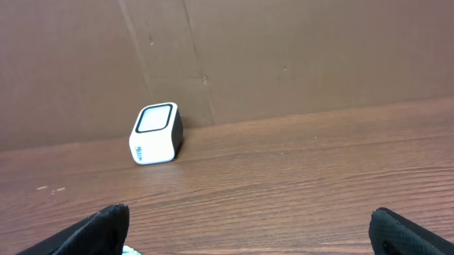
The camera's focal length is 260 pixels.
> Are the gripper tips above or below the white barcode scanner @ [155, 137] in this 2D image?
below
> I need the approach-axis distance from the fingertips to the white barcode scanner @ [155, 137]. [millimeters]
377
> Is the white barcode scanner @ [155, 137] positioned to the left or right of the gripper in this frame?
left
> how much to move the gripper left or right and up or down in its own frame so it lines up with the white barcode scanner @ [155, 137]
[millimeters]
left by 187; down by 159
